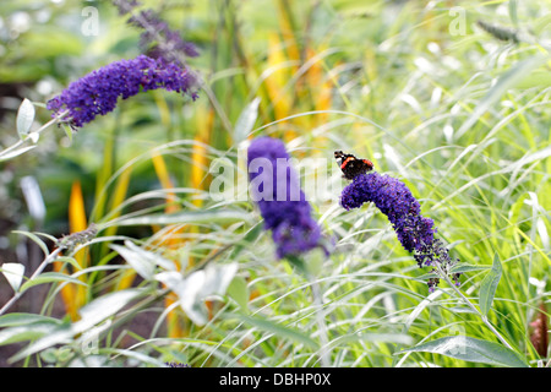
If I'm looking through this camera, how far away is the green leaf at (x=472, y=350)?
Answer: approx. 651 mm
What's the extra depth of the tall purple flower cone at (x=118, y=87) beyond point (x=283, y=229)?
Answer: approx. 187 mm
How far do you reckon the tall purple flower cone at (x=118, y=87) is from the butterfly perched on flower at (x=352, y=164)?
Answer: approx. 222 mm
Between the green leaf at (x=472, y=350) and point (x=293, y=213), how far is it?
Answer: approx. 218 mm
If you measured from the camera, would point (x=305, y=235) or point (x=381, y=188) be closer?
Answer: point (x=305, y=235)
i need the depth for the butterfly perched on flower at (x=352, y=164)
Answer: approx. 669 mm
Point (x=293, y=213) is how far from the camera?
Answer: approx. 533 mm
